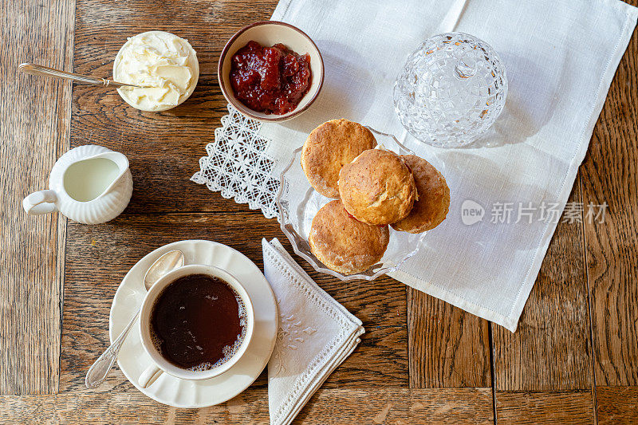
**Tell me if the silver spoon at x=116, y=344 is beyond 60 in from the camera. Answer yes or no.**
No

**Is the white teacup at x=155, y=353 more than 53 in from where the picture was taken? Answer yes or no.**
No

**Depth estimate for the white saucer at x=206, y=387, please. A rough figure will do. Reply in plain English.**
I'd say 25 in.

